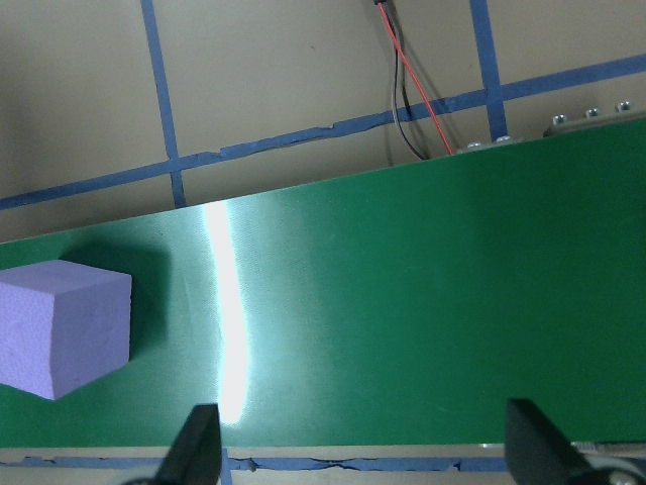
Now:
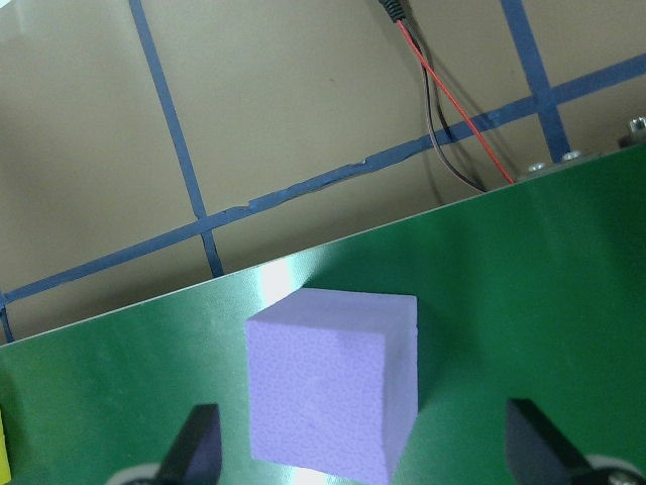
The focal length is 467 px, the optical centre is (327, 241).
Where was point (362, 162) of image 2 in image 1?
[330, 126]
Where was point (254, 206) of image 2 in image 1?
[225, 154]
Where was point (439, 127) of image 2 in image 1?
[401, 105]
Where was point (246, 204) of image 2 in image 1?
[217, 151]
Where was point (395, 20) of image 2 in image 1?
[377, 3]
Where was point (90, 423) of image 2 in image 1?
hidden
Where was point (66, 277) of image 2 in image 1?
[29, 199]
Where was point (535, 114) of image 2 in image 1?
[484, 106]
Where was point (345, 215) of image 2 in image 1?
[307, 173]
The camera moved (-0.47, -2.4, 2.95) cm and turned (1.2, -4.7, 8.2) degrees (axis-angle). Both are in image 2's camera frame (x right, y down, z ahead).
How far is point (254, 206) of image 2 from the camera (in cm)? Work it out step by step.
Same point in image 1: (225, 154)
Lens distortion: small
With the camera's turn undone = (225, 154) rotated by (-1.2, 4.7, -8.2) degrees = (254, 178)
Shift in y = 178 - 206 = -28 px
Pixels from centre = 178 - 241 = -63 px
Depth = (focal length * move down - pixels from centre * move ahead) / shift = (467 * (-2.4) - (-63) * 2.95) / (-28) = (-1120.8 - (-185.85)) / (-28) = -934.95 / (-28) = 33.4 cm
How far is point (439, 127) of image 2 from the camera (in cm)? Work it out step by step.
Same point in image 1: (401, 105)
Lens distortion: small
With the camera's turn undone = (401, 105) rotated by (-1.2, 4.7, -8.2) degrees = (420, 102)
Shift in y = 102 - 127 = -25 px
Pixels from centre = 102 - 241 = -139 px
Depth = (focal length * move down - pixels from centre * move ahead) / shift = (467 * (-2.4) - (-139) * 2.95) / (-25) = (-1120.8 - (-410.05)) / (-25) = -710.75 / (-25) = 28.4 cm
